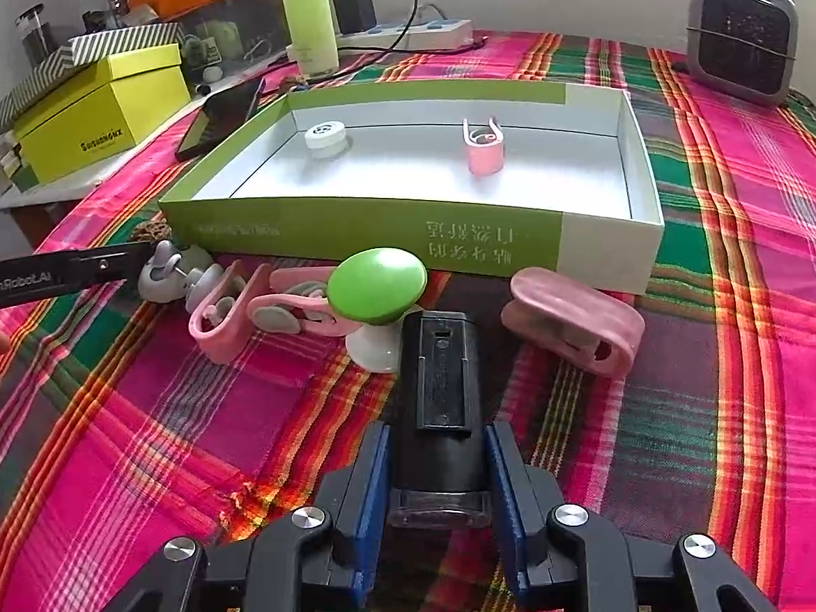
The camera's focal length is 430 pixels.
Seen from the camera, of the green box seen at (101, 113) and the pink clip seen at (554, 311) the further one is the green box.
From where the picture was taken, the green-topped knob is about 14 cm away.
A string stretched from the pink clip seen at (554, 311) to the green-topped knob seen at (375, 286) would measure 6 cm.
